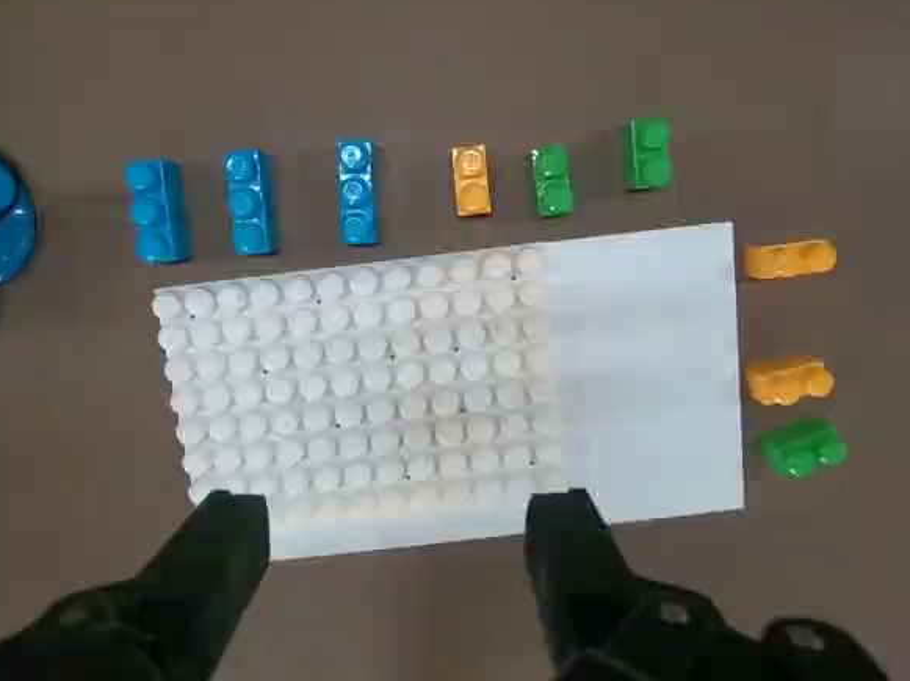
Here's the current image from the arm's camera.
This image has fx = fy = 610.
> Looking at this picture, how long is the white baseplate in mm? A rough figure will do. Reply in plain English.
Looks like 564 millimeters.
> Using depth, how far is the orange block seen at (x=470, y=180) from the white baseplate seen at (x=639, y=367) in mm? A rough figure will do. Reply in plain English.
About 251 millimeters, straight-line.
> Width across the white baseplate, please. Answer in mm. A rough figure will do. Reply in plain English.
Around 301 millimeters across.
